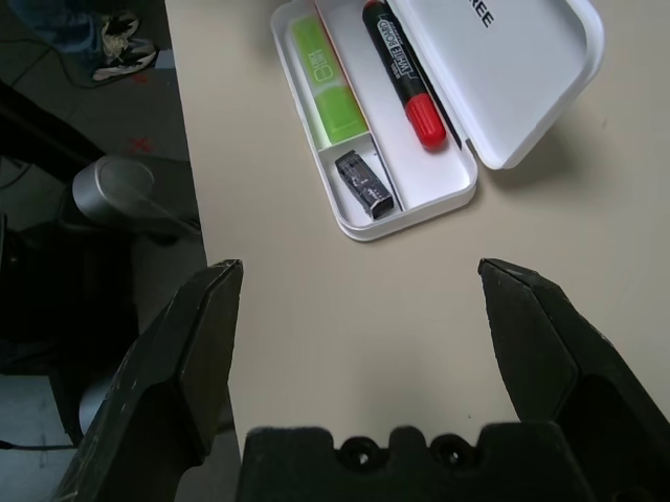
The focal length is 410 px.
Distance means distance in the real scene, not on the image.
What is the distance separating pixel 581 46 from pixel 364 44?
0.161 m

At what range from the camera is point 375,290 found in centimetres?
23.8

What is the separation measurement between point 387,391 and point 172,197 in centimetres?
36.8

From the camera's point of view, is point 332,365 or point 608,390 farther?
point 332,365

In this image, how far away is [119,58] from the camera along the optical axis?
1.370 m

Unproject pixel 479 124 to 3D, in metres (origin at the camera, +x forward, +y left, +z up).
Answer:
(0.237, -0.087, 0.073)

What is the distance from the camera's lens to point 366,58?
0.942 feet

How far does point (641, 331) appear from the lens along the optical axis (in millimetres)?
203

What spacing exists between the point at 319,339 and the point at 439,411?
0.242 ft

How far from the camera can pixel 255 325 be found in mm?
245

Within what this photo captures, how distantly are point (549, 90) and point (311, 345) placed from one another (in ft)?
0.572

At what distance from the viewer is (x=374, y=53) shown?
28.7 cm

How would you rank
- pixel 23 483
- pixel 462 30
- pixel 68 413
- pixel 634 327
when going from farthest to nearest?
pixel 23 483, pixel 68 413, pixel 462 30, pixel 634 327

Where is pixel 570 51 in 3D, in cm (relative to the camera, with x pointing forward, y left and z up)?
(17.1, -10.1, 8.3)

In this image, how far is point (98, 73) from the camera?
138.6cm

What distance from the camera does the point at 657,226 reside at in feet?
0.712

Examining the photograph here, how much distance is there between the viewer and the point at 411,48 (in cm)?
27.1

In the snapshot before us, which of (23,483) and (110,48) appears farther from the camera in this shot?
(110,48)

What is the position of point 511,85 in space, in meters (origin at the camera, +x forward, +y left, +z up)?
(0.209, -0.093, 0.084)

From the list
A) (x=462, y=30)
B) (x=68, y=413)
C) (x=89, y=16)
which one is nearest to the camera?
(x=462, y=30)

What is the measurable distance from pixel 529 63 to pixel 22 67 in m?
1.904

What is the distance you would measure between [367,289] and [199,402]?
0.162 meters
